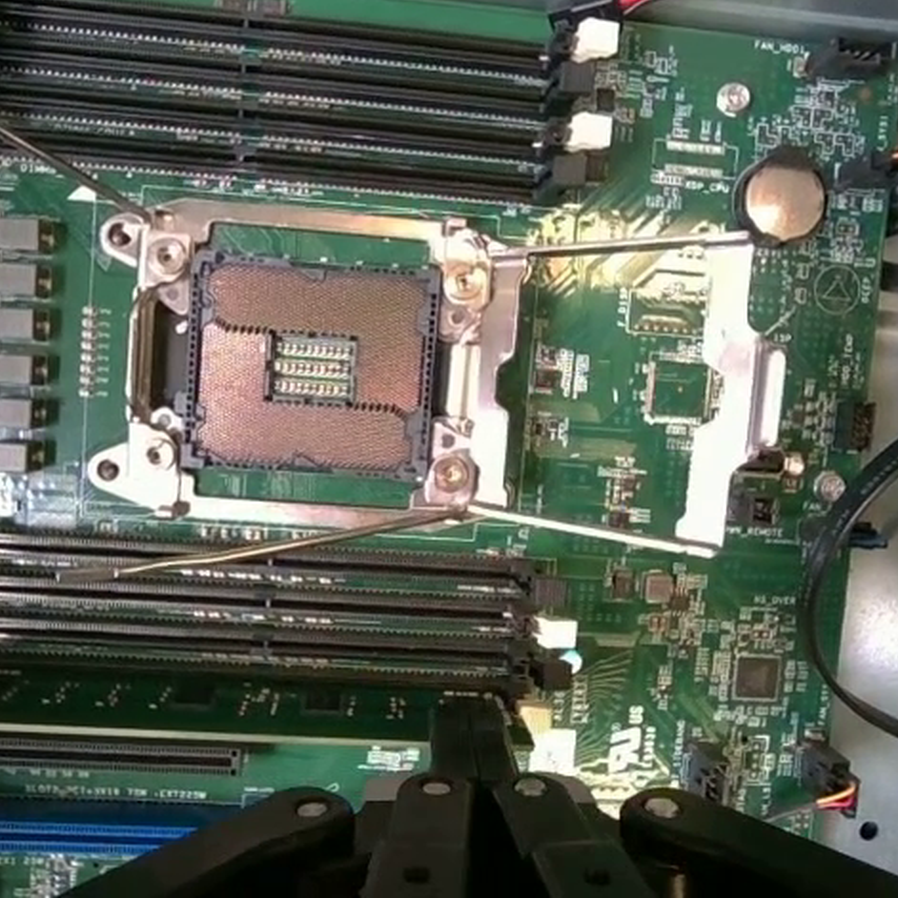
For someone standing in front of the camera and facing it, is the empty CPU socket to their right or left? right
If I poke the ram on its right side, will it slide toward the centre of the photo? no
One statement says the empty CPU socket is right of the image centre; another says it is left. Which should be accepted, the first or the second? the second
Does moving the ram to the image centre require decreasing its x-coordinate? no
